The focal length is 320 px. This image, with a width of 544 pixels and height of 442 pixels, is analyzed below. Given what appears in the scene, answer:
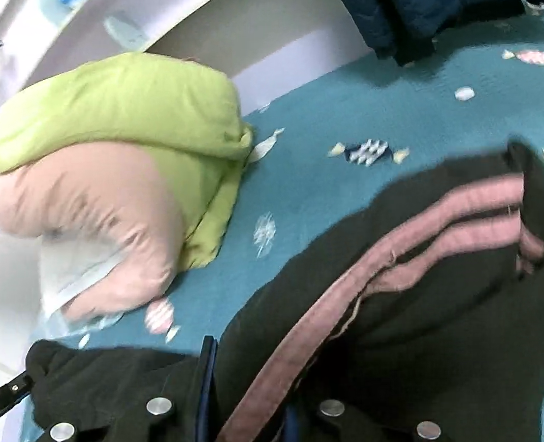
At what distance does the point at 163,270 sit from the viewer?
1.881 ft

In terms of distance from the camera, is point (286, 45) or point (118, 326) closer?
point (118, 326)

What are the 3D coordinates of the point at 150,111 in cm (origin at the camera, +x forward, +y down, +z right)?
(56.9, -22.3, -22.9)

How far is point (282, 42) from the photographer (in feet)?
2.864

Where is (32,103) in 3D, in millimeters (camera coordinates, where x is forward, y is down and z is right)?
(553, -305, -542)

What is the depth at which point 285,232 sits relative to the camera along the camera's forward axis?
57.3cm

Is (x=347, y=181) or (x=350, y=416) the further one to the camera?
(x=347, y=181)

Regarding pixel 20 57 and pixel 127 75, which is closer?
pixel 127 75

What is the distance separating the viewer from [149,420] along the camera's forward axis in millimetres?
64

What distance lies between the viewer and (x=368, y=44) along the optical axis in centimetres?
60.8

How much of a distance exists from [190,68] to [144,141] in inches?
8.88

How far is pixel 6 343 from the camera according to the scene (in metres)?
0.728

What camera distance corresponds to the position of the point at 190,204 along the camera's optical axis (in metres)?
0.620

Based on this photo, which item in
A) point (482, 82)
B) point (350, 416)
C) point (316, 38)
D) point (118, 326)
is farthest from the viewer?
point (316, 38)

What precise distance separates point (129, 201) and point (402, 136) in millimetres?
521

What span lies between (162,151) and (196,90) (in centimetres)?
16.6

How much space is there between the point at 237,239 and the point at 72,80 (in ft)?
1.768

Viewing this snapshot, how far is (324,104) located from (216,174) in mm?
354

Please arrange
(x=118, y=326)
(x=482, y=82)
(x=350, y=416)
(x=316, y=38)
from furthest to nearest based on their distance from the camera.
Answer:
(x=316, y=38) → (x=118, y=326) → (x=482, y=82) → (x=350, y=416)

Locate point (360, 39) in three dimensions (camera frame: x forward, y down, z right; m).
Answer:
(0.842, -0.565, 0.278)

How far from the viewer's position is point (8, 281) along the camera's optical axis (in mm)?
823

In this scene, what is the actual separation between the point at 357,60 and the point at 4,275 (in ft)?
4.495

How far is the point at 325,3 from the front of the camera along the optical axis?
0.775 m
